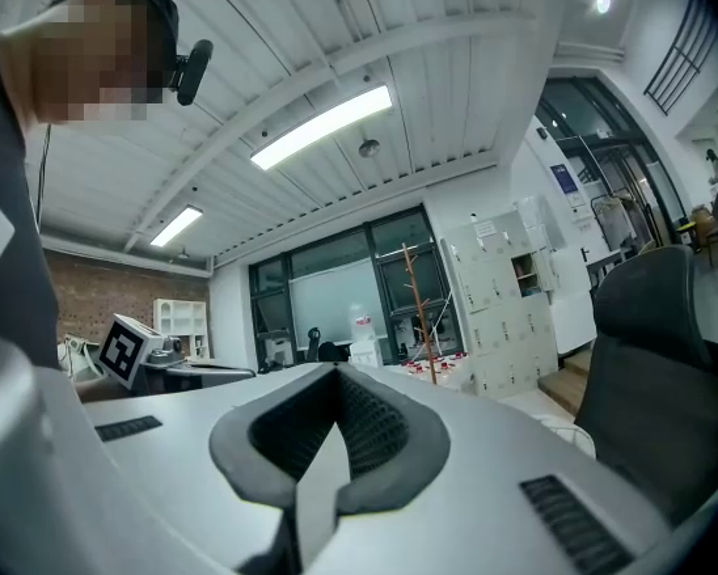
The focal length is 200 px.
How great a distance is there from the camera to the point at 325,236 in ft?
11.514

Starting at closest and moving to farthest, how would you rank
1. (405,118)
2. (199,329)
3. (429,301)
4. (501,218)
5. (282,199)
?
(405,118) < (501,218) < (282,199) < (429,301) < (199,329)

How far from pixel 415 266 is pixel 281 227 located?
2426 millimetres

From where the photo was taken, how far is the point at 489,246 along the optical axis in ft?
6.389

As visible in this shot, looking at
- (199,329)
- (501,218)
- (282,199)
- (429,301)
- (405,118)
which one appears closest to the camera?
(405,118)

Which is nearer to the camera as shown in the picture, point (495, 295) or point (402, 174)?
point (495, 295)

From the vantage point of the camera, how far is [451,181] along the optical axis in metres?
2.557

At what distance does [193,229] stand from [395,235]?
343.0 cm

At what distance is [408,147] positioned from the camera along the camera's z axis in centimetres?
206.1

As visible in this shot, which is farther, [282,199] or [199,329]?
[199,329]

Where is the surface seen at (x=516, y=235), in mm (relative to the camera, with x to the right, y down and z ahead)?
(1743, -529, 1854)

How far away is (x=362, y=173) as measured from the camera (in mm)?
2409

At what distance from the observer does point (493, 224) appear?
1944 mm

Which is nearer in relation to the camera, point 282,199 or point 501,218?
point 501,218

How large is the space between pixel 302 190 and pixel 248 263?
239.4 cm

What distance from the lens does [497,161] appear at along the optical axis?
7.366 ft

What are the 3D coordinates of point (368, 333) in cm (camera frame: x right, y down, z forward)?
(12.6, 57.1, 245.7)

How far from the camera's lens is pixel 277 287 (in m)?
3.781

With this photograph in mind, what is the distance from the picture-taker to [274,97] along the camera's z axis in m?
0.990

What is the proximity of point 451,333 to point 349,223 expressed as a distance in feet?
7.761

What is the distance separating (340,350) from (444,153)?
3.301 meters

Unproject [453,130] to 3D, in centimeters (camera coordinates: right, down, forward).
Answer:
(119.4, -183.2, 185.9)

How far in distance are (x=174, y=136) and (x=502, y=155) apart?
3.889 meters
